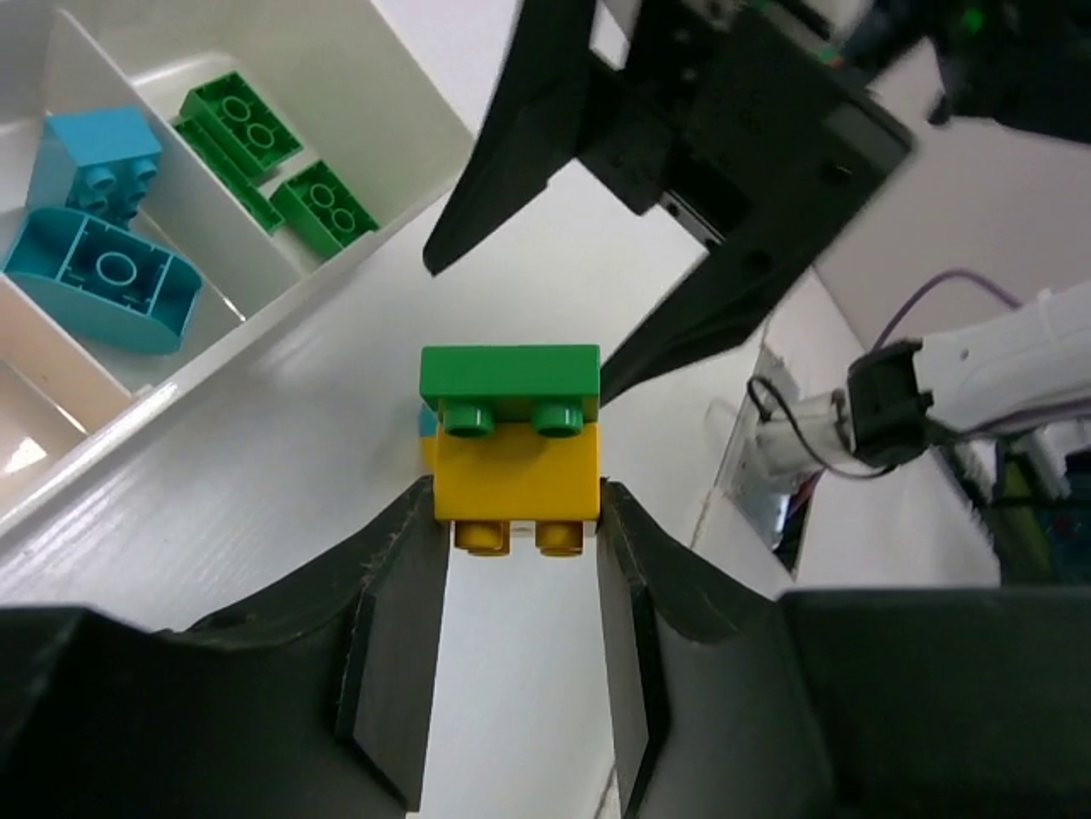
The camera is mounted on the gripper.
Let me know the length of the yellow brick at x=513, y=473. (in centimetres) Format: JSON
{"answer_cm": 3.1}
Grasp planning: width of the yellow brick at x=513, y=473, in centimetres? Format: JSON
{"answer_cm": 1.8}
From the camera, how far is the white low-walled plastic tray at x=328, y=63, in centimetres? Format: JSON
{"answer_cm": 34.4}
